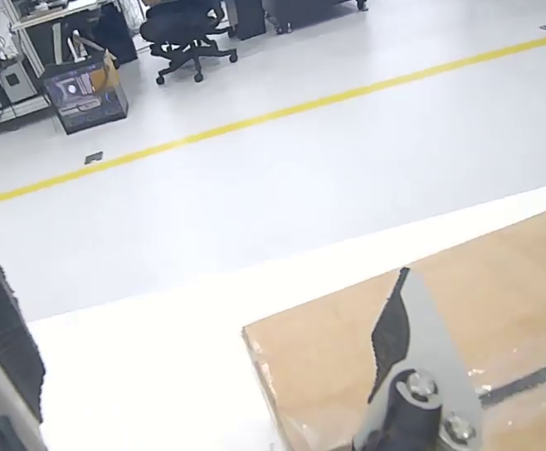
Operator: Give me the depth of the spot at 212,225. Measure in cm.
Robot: 167.9 cm.
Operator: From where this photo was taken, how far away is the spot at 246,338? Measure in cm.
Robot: 31.3 cm.
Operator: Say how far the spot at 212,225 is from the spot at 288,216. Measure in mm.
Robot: 319 mm.
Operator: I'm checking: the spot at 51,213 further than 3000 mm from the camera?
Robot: Nope.
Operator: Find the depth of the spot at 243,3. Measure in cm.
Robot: 344.3 cm.
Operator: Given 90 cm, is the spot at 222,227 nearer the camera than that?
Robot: Nope.
